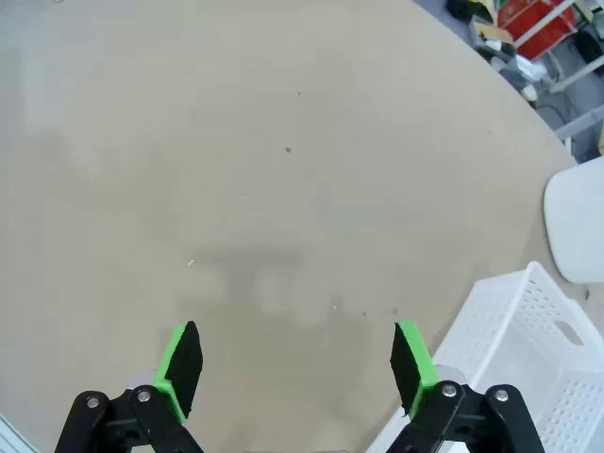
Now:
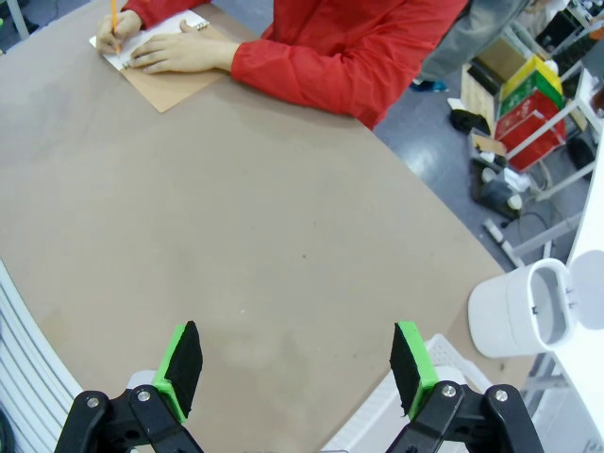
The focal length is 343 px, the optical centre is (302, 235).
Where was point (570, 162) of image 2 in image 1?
[579, 55]
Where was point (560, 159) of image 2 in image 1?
[568, 51]
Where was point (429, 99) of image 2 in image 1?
out of view
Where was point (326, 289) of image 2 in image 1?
[332, 199]
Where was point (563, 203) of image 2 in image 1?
[578, 96]
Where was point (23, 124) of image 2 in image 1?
out of view
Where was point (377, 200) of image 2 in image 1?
[394, 55]
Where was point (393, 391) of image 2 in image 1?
[471, 373]
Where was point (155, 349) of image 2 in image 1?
[68, 345]
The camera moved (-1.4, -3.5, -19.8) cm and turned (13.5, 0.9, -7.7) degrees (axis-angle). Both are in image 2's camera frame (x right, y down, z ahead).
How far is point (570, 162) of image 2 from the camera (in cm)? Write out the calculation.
Match in image 1: (579, 55)
Lens distortion: too large to triangulate
Estimated depth ~ 222.0 cm
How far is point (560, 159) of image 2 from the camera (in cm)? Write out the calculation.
Match in image 1: (568, 51)
Lens distortion: too large to triangulate
Estimated depth ~ 217.7 cm
